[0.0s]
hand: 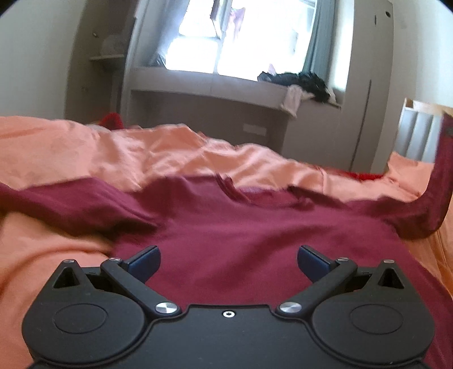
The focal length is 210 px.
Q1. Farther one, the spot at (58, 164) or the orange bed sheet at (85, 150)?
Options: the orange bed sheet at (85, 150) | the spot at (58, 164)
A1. the orange bed sheet at (85, 150)

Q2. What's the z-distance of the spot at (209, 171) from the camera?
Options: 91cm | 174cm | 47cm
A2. 47cm

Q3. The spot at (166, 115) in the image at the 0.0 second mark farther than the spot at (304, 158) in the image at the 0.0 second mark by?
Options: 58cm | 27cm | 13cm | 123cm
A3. 27cm

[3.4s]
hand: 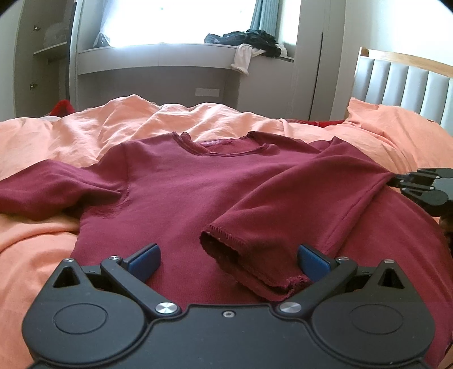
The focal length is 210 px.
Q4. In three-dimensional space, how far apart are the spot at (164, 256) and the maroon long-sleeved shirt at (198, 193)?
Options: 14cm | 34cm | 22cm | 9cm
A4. 9cm

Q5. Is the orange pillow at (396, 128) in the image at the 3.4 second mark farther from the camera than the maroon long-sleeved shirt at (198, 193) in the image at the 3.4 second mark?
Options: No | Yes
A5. Yes

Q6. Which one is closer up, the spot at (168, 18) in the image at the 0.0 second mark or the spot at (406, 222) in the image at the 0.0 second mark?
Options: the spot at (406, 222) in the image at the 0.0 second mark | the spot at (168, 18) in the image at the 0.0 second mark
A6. the spot at (406, 222) in the image at the 0.0 second mark

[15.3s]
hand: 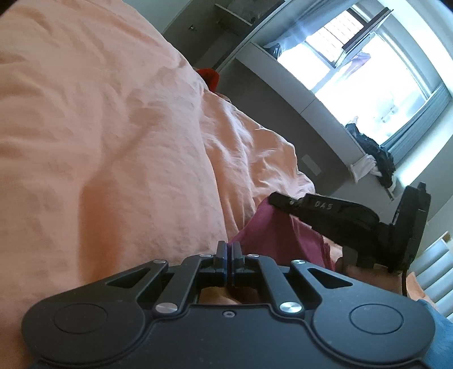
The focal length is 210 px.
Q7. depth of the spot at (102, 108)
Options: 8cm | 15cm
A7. 15cm

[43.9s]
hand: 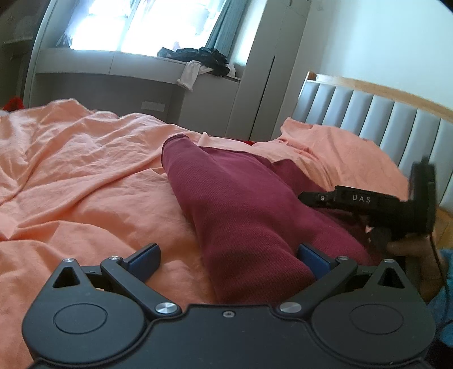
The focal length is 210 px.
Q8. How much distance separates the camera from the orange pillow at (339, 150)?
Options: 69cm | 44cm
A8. 69cm

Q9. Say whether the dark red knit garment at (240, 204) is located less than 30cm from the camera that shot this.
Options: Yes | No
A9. Yes

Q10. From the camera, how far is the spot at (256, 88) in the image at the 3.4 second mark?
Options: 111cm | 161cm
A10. 161cm

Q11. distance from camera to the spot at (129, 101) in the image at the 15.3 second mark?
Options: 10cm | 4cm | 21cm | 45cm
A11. 21cm

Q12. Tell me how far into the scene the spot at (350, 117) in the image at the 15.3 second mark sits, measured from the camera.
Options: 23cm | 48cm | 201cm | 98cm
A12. 201cm

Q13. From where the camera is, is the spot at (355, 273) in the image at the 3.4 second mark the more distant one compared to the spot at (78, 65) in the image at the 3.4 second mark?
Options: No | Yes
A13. No

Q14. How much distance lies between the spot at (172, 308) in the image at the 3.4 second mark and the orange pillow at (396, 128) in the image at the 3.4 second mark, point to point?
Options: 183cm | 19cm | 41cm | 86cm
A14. 86cm

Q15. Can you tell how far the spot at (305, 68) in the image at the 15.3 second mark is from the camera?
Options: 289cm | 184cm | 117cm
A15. 184cm

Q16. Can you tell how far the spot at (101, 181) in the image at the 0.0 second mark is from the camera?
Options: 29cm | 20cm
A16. 29cm

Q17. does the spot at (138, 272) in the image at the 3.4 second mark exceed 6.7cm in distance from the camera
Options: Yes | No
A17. Yes

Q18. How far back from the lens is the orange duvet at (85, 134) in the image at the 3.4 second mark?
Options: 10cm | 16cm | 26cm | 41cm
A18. 41cm

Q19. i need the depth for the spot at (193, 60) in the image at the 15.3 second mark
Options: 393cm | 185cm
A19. 185cm

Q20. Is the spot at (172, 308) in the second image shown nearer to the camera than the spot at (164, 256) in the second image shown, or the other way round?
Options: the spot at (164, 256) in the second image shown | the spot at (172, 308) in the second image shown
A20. the spot at (172, 308) in the second image shown

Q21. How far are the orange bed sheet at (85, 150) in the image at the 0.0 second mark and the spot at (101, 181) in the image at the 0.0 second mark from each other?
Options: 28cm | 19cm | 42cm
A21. 28cm

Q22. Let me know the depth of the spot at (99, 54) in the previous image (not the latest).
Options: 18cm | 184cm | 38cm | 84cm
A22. 18cm

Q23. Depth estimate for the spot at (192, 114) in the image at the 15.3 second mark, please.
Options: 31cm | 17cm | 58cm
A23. 31cm

